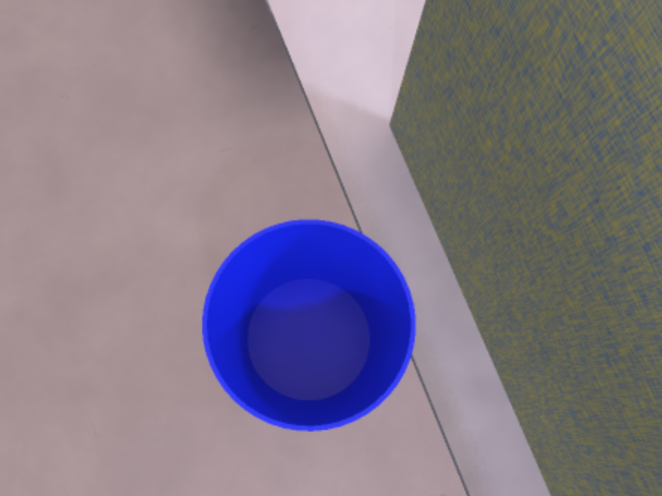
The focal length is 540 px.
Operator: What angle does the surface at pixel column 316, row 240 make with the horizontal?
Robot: roughly 82 degrees
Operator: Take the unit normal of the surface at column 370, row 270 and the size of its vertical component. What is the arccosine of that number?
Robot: roughly 81 degrees
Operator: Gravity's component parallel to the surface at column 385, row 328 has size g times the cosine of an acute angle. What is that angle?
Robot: roughly 10 degrees
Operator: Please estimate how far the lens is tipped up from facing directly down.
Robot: roughly 16 degrees
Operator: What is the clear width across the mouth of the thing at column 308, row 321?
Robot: roughly 3.9 inches
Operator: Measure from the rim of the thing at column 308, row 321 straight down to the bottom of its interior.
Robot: roughly 2.9 inches
